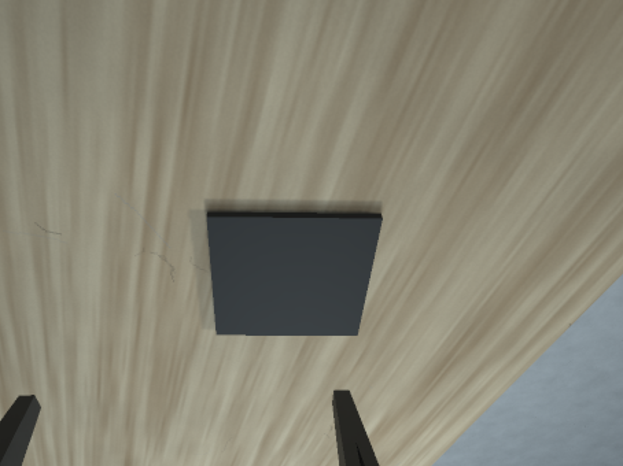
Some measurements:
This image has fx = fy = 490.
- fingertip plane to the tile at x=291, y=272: 65 mm
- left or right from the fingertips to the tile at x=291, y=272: right
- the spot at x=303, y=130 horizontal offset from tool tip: 32 mm right
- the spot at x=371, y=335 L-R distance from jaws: 66 mm right
